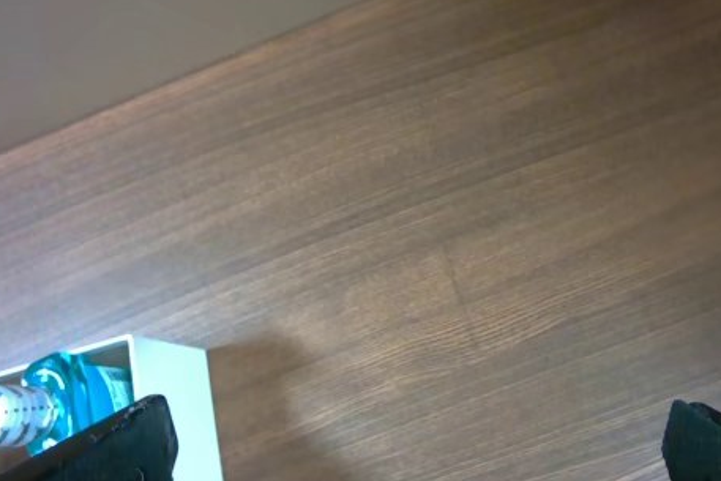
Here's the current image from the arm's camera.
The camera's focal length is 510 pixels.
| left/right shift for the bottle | 0.220 metres to the left |
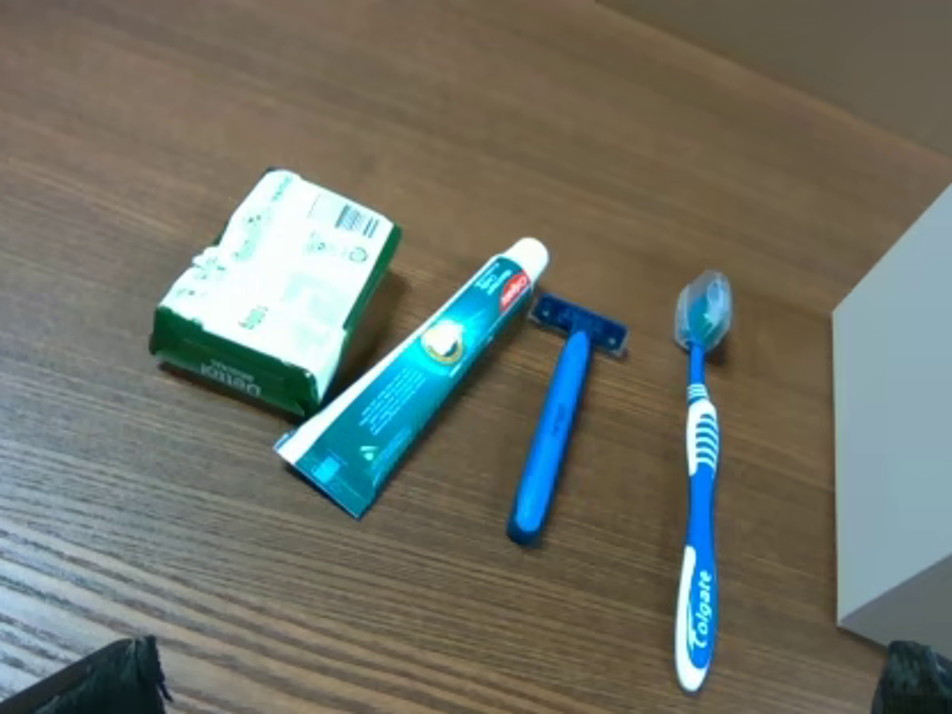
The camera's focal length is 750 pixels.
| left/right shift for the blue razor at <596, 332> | 0.030 metres to the right |
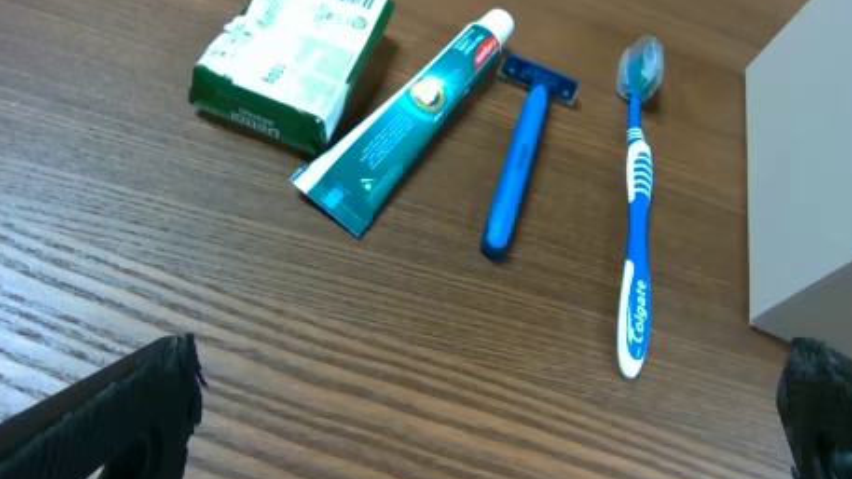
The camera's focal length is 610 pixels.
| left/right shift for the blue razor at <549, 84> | 0.028 metres to the right |
